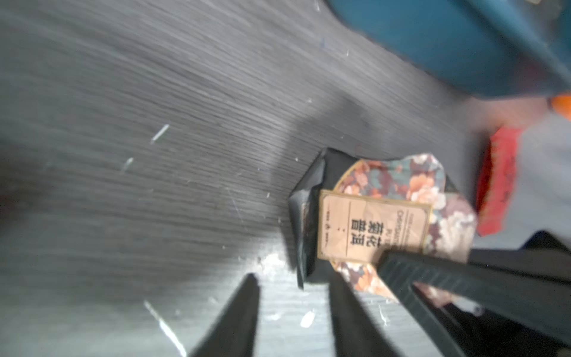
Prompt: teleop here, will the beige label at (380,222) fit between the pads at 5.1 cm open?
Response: Yes.

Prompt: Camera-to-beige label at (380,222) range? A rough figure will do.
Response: Estimated at 10 cm.

